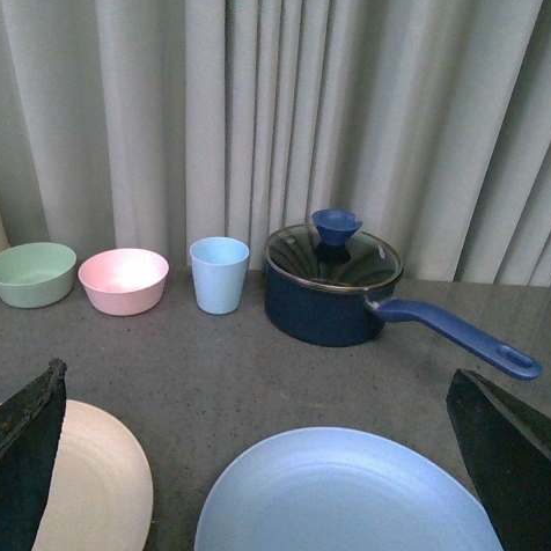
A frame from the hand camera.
Which direction, right or left, do you sweep the long handle to get it farther from the gripper, as the camera sees it? Answer in JSON.
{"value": "right"}
If the long handle were pushed a little toward the right edge of the frame, would it get farther from the centre? Answer in JSON.
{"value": "yes"}
